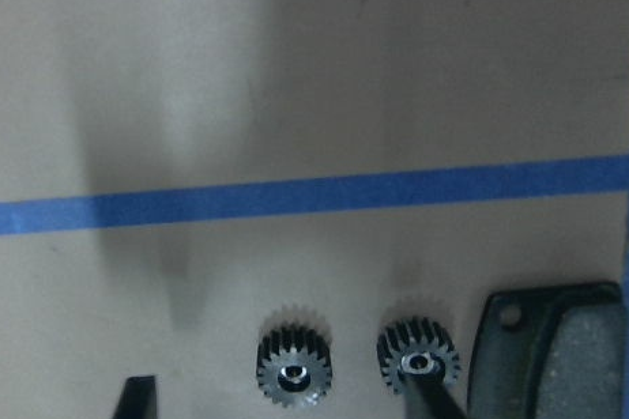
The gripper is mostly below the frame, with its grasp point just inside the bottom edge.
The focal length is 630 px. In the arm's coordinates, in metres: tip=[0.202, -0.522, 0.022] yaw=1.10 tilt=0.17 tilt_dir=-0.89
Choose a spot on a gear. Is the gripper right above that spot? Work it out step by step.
Gear: at (296, 370)
Where the gripper would land: (280, 362)
Gap right in the image ≈ 0.005 m
Gap up in the image ≈ -0.004 m
Image right, in the arm's axes = (cos(yaw), sin(yaw)) = (cos(1.10), sin(1.10)) = (0.454, 0.891)
Image up, in the arm's axes = (-sin(yaw), cos(yaw)) = (-0.891, 0.454)
Move = gap right × image right + gap up × image up = 0.005 × (0.454, 0.891) + (-0.004) × (-0.891, 0.454) = (0.006, 0.003) m
Goal = tip + move = (0.202, -0.522) + (0.006, 0.003) = (0.208, -0.519) m
Distance to move = √(0.006² + 0.003²) = 0.007 m
Lined up (within 0.02 m)? 0.007 < 0.02, so yes
